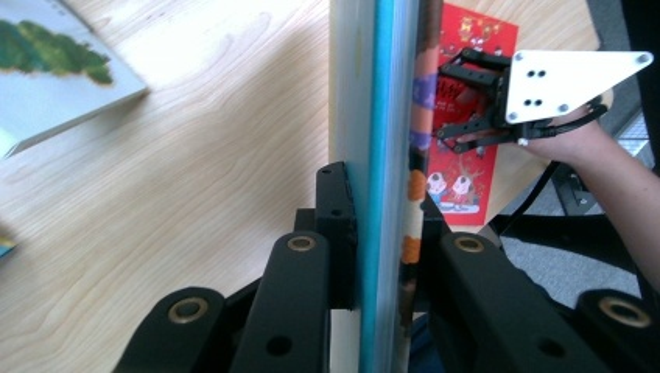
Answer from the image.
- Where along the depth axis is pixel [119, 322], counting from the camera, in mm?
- 310 mm
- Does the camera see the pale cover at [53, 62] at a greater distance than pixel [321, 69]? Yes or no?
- No
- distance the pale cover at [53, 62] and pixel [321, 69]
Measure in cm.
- 21.3 cm
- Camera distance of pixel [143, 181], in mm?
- 299 mm
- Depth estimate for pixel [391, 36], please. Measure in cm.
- 6.1 cm
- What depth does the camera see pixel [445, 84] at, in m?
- 0.377 m
